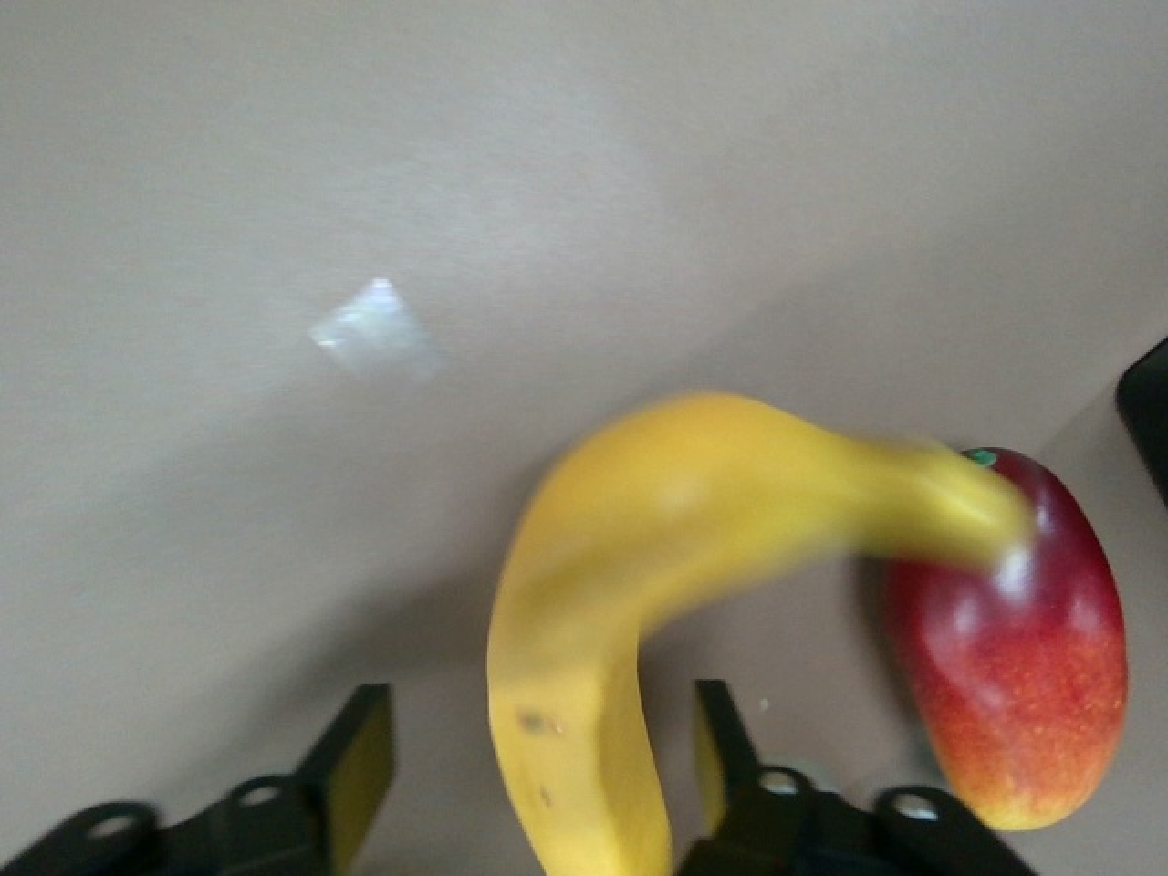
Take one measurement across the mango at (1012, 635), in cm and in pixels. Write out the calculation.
Physical span ≈ 6.2 cm
Endpoints: (907, 681), (1117, 591)
Span in the image = √((1117 − 907)² + (681 − 591)²) = 228 px
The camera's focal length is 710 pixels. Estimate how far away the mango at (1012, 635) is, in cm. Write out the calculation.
Distance from the camera = focal length × physical span ÷ span in the image = 710 × 6.2 ÷ 228 = 19.3 cm
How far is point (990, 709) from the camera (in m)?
0.196
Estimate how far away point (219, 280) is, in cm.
18.6
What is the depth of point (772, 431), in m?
0.160
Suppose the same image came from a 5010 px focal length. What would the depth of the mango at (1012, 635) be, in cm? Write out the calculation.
Distance from the camera = focal length × physical span ÷ span in the image = 5010 × 6.2 ÷ 228 = 136.2 cm
